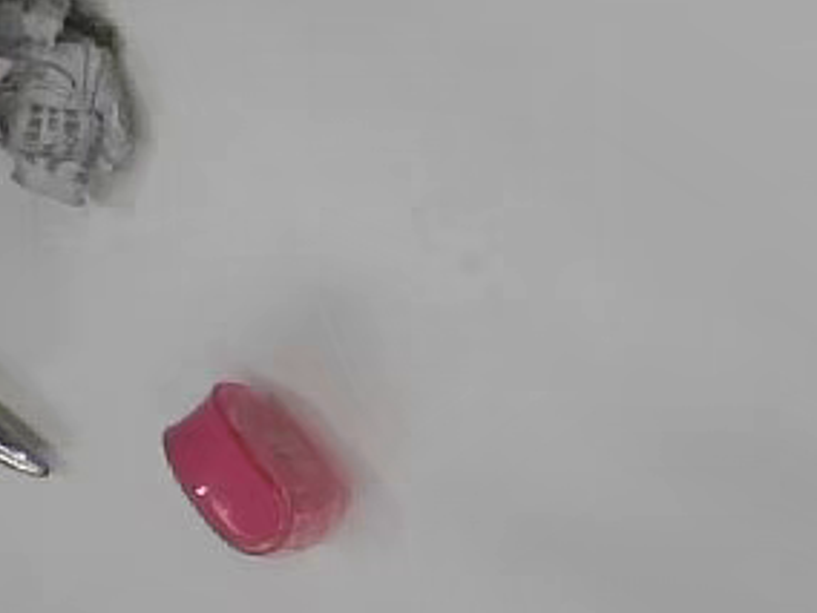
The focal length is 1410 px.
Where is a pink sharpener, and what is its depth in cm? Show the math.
Location: (245, 459)
Endpoints: (199, 410), (317, 543)
Apparent size = sqrt((317 - 199)^2 + (543 - 410)^2) = 178 px
True size ≈ 3.9 cm
Depth = focal length * true size / apparent size = 1410 * 3.9 / 178 = 30.9 cm
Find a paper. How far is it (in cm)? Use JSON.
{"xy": [30, 61], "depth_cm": 31.7}
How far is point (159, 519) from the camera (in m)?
0.339
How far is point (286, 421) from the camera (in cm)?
32.6
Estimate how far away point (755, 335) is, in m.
0.316
